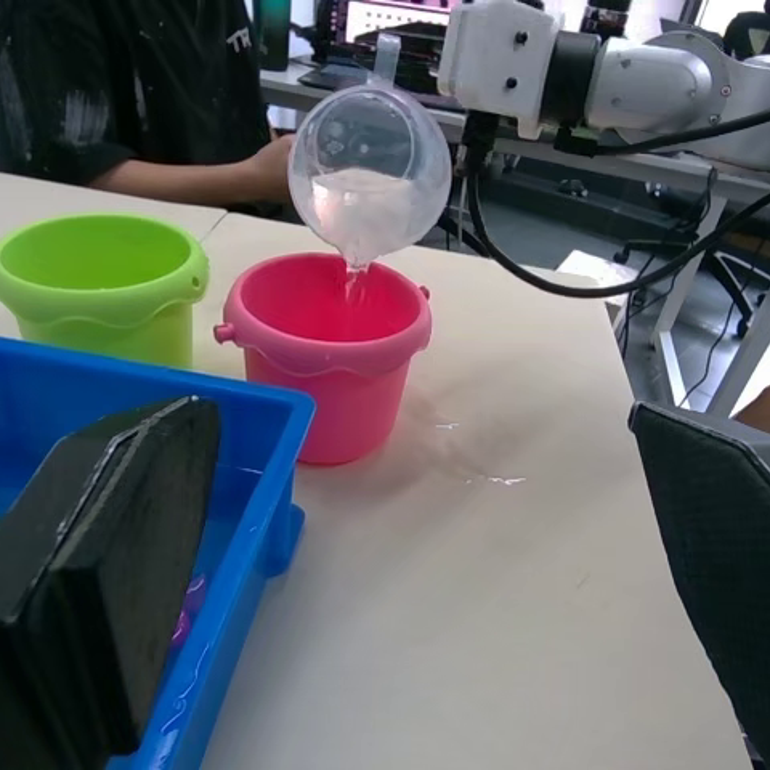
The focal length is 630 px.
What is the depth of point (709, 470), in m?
0.078
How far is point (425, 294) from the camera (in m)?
0.332
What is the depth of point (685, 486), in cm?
8.3
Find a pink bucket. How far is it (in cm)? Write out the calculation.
Position in the image: (328, 361)
Edge pixels: (223, 311), (402, 388)
Apparent span = sqrt((402 - 223)**2 + (388 - 311)**2) = 195 px
Physical span ~ 10.2 cm
Distance from the camera = focal length * physical span / apparent span = 630 * 10.2 / 195 = 33.0 cm
